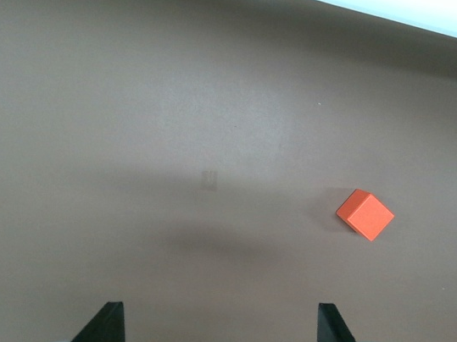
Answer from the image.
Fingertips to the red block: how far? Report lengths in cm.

Roughly 33.9 cm

